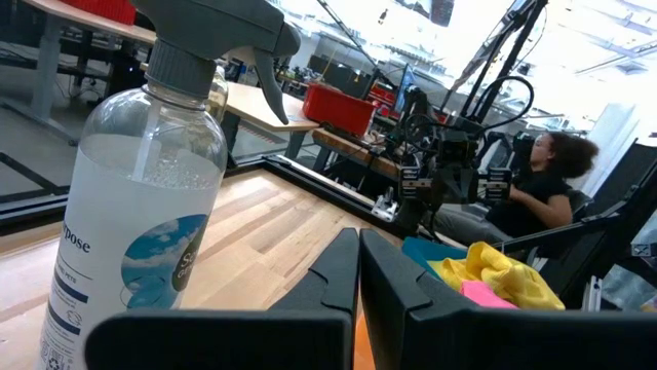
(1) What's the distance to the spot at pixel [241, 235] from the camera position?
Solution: 49.2 centimeters
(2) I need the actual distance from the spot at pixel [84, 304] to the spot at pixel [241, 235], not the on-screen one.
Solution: 31.4 centimeters
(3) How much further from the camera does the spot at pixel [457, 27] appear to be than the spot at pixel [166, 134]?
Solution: 433.5 centimeters
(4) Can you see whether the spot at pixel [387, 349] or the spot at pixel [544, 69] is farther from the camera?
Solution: The spot at pixel [544, 69]
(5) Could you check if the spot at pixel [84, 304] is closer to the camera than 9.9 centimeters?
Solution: No
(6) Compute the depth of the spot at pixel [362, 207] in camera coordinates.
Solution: 82.4 centimeters
